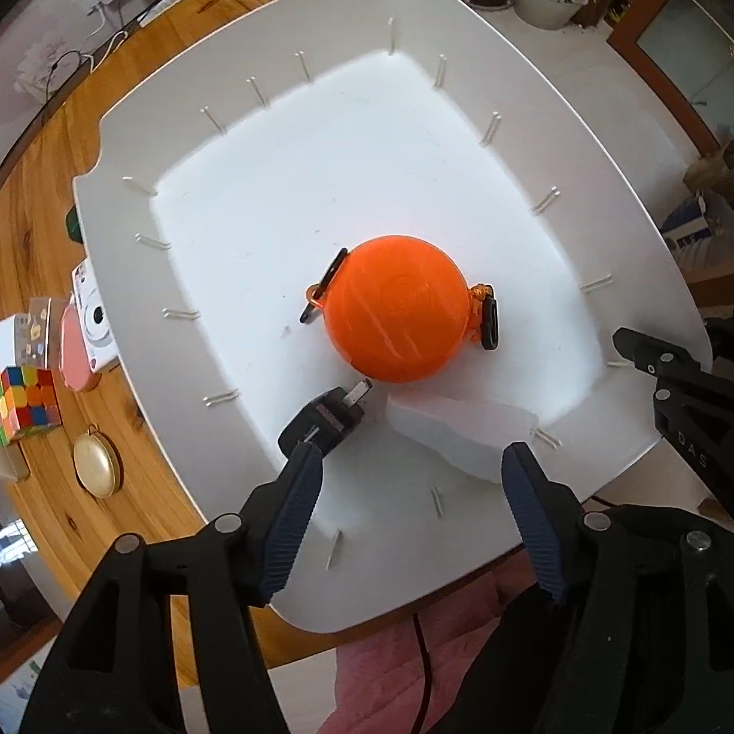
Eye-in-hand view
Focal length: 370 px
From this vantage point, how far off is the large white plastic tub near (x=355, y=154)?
21.6 cm
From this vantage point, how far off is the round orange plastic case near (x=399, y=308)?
17.5 cm
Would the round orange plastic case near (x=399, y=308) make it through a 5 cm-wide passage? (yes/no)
No
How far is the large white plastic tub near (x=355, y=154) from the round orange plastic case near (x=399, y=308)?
12.2 cm
